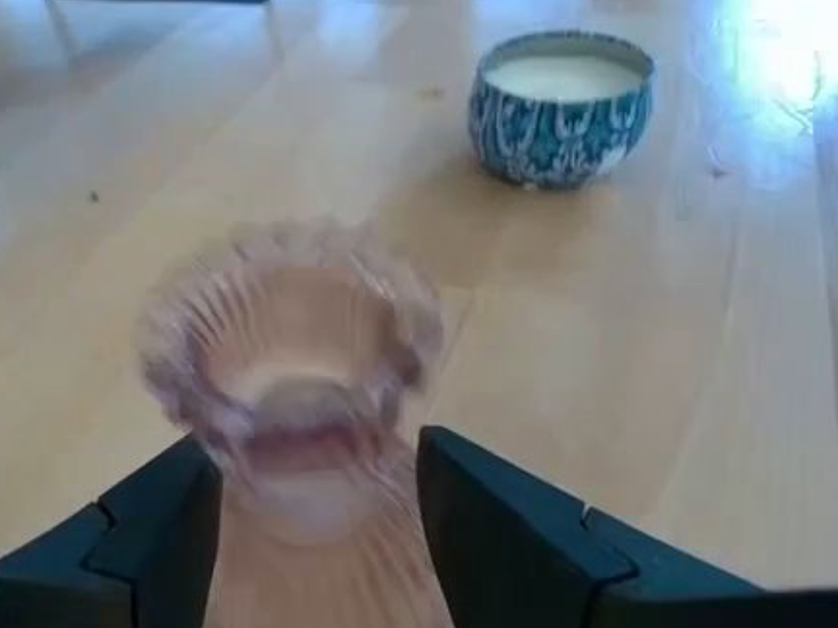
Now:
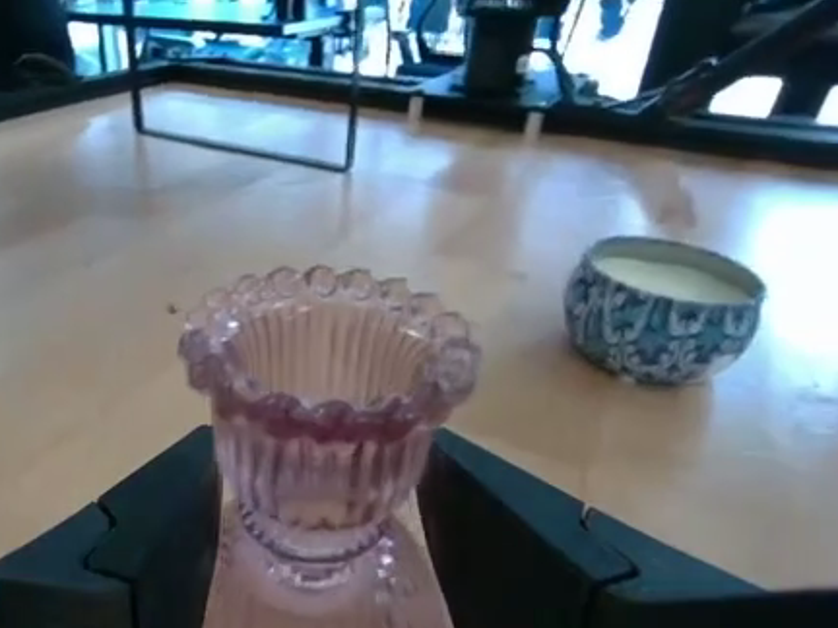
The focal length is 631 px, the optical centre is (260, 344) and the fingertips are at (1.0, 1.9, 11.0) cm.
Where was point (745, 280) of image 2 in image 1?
[638, 62]
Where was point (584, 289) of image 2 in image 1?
[480, 105]
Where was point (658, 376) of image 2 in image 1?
[556, 181]
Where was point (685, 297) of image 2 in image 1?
[572, 97]
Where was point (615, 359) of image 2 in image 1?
[514, 170]
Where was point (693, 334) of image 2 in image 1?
[580, 134]
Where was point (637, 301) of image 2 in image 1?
[525, 110]
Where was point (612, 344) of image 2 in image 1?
[508, 156]
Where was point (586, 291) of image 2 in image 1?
[481, 107]
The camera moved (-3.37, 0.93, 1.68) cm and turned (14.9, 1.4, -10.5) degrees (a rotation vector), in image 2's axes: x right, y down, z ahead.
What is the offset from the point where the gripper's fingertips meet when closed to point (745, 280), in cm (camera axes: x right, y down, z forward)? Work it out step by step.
Match in image 1: (638, 62)
Lens distortion: small
Corrected for the turn = (638, 62) rotated by (-14.9, -1.4, 10.5) degrees = (622, 308)
Disparity in x = 622 - 745 = -123 px
Pixels from centre = 622 - 260 = 362 px
Depth = (focal length × move right - pixels from centre × move ahead) / disparity = (631 × (-3.37) - 362 × 1.68) / (-123) = (-2126.47 - 608.16) / (-123) = -2734.63 / (-123) = 22.2 cm
Right of the camera ≈ 17.3 cm
Down from the camera ≈ -2.3 cm
From the fingertips = (right, down, depth) - fingertips = (17.3, -2.3, 22.2) - (1.0, 1.9, 11.0) = (16.3, -4.2, 11.2) cm
If I closed now, would that point be between the fingertips? no
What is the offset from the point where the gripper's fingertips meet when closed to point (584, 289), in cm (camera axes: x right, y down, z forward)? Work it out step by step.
Match in image 1: (480, 105)
Lens distortion: small
Corrected for the turn = (480, 105) rotated by (-14.9, -1.4, 10.5) degrees = (475, 319)
Disparity in x = 475 - 584 = -109 px
Pixels from centre = 475 - 260 = 215 px
Depth = (focal length × move right - pixels from centre × move ahead) / disparity = (631 × (-3.37) - 215 × 1.68) / (-109) = (-2126.47 - 361.2) / (-109) = -2487.67 / (-109) = 22.8 cm
Right of the camera = (x - centre x) × depth / focal length = (584 - 260) × 22.8 / 631 = 11.7 cm
Down from the camera = (y - centre y) × depth / focal length = (289 - 344) × 22.8 / 631 = -2.0 cm
From the fingertips = (right, down, depth) - fingertips = (11.7, -2.0, 22.8) - (1.0, 1.9, 11.0) = (10.7, -3.9, 11.8) cm
If I closed now, would that point be between the fingertips? no
